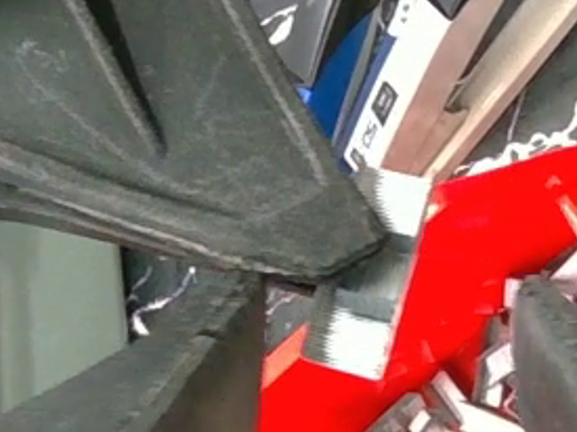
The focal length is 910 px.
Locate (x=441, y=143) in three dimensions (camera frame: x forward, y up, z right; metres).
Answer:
(0.378, 0.031, 0.065)

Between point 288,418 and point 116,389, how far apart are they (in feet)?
0.870

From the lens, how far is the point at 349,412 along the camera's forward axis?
37.2 centimetres

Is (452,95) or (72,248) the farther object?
(72,248)

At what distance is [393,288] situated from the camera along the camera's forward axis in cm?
14.1

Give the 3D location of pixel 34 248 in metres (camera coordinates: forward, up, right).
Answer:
(0.506, -0.017, -0.133)

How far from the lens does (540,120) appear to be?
35.9cm

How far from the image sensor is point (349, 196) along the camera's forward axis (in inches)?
5.52

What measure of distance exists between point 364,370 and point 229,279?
0.025m

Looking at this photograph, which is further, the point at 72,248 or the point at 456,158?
the point at 72,248

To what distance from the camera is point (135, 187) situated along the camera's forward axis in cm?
14.4

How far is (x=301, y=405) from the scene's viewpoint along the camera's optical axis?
1.157 feet

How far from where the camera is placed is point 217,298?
128mm

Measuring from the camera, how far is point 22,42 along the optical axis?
0.152 metres

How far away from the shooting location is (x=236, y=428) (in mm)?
125

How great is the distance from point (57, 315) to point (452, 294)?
25.1cm

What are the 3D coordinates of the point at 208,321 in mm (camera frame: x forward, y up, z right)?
(117, -13, -10)

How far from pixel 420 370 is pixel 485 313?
3.8cm

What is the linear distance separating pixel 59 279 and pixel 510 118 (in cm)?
26.8

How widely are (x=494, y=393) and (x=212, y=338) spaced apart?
25.2cm
